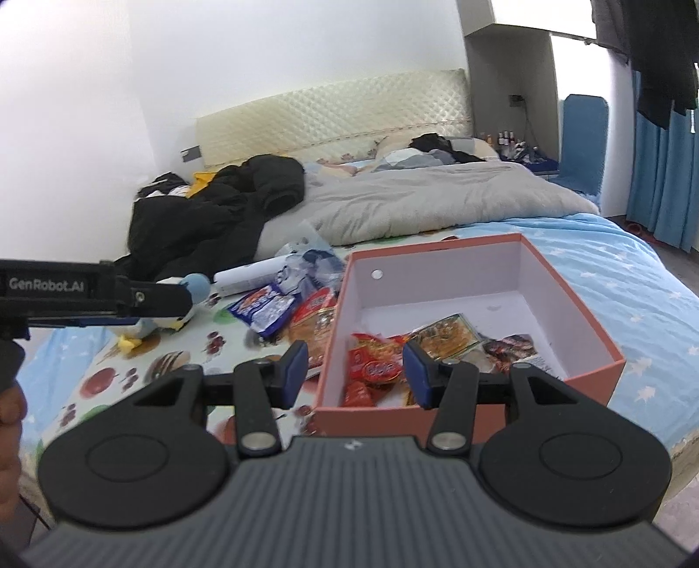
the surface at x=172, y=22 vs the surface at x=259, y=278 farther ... The surface at x=172, y=22.
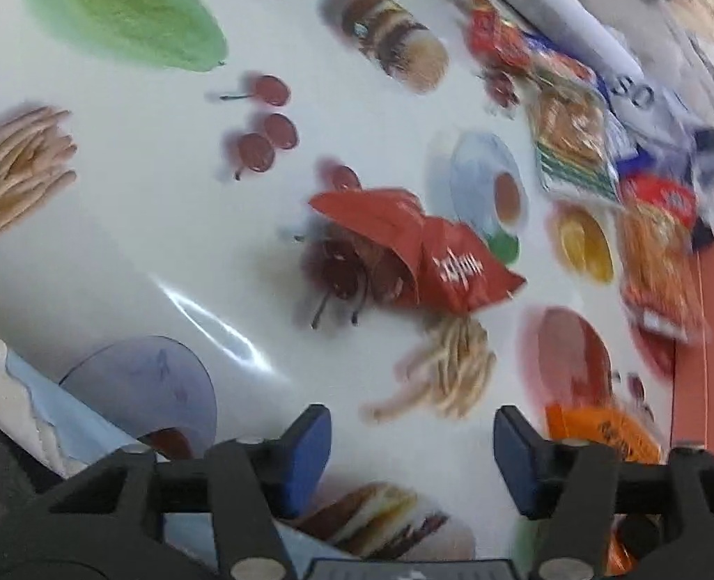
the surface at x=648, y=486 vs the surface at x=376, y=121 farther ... The surface at x=376, y=121.
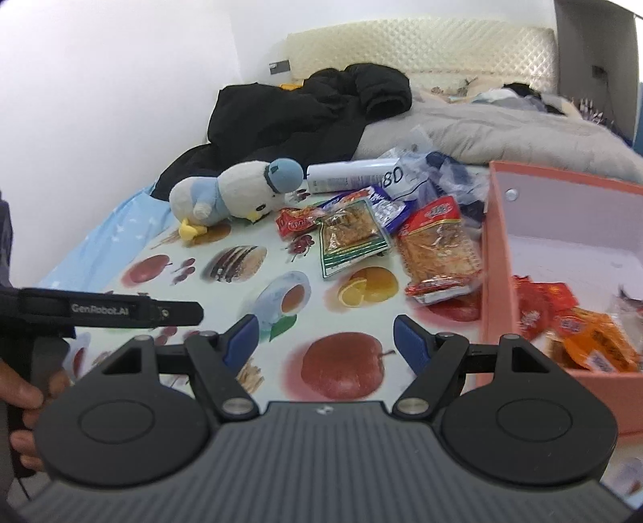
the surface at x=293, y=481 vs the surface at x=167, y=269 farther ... The surface at x=167, y=269.
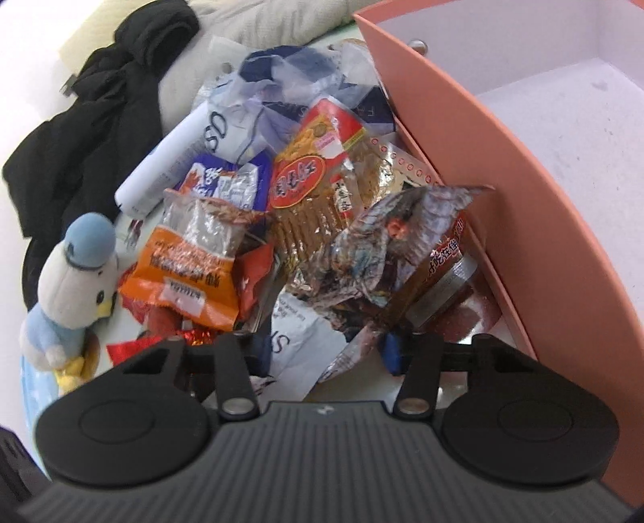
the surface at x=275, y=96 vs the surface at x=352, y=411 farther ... The surface at x=275, y=96.
